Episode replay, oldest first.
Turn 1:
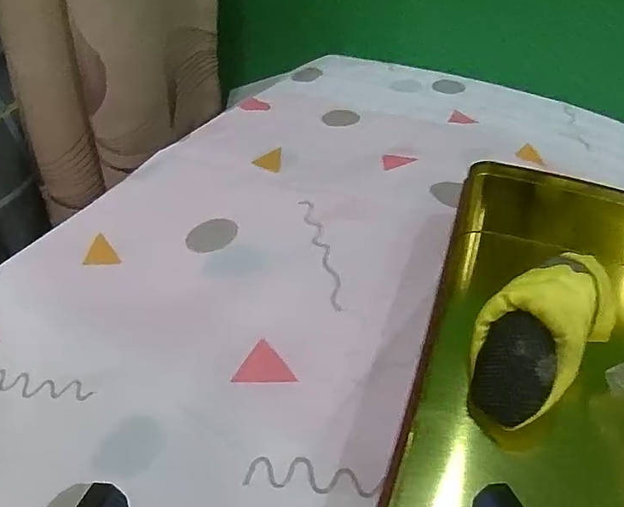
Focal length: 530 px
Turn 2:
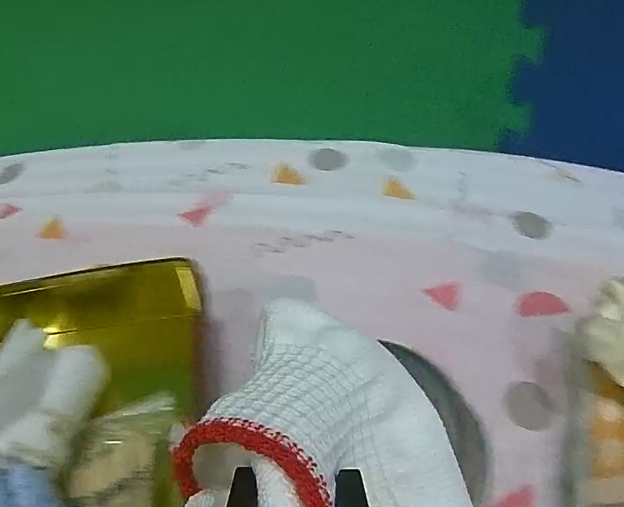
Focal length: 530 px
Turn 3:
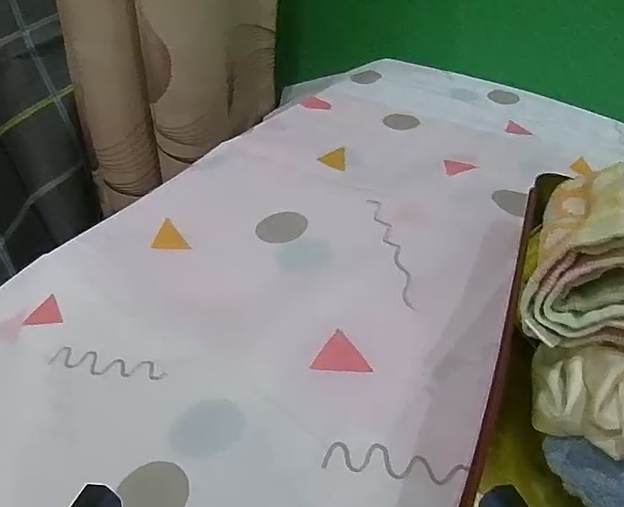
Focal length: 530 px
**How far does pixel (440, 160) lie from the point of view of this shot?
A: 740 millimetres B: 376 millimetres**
B

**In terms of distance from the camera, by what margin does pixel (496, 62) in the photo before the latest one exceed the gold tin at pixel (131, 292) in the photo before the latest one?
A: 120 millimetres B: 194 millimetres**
A

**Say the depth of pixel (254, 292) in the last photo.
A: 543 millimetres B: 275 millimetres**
B

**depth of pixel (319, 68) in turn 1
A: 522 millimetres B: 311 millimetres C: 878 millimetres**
A

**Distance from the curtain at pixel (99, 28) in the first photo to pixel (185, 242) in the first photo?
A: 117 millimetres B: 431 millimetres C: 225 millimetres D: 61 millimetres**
C

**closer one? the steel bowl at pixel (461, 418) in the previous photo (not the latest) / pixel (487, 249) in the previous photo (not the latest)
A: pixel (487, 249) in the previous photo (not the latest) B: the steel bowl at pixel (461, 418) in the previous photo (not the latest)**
B

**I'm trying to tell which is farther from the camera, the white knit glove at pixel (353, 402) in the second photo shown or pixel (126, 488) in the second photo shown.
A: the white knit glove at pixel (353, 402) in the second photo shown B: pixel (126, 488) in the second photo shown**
B

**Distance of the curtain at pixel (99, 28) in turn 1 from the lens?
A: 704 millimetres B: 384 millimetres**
B

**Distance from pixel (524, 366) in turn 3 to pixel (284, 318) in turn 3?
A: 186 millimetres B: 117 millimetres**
B

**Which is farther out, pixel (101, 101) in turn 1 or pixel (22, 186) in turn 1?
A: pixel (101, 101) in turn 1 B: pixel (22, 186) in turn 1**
B

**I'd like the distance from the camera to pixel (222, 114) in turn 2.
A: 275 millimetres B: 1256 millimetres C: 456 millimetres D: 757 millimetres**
C

